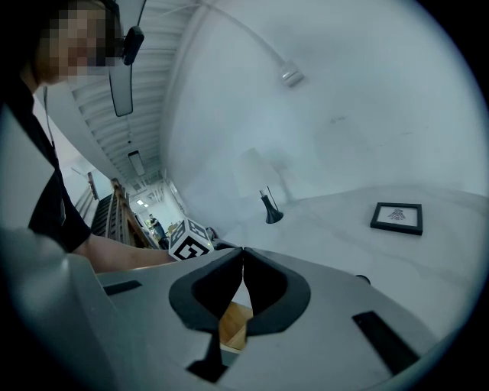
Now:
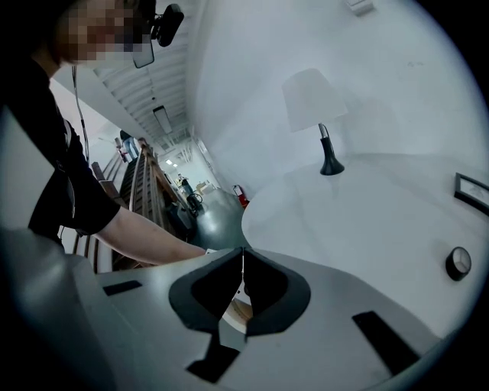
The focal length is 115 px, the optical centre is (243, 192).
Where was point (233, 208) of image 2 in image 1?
hidden
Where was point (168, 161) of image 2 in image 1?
[139, 201]
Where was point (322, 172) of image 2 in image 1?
[266, 221]
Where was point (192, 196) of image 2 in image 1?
[164, 239]
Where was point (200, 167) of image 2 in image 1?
[171, 208]
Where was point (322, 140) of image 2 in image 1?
[262, 198]
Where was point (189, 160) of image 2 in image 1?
[161, 200]
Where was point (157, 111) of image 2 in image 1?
[131, 155]
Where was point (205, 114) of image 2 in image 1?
[176, 161]
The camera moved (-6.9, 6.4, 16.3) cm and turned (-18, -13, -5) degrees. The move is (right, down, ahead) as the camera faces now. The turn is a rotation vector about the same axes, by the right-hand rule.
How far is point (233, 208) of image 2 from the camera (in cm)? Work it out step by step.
Same point in image 1: hidden, so can't triangulate
Depth by eye ~ 255.8 cm
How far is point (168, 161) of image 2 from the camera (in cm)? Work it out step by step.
Same point in image 1: (139, 201)
Lens distortion: too large to triangulate
Depth by eye ~ 372.8 cm
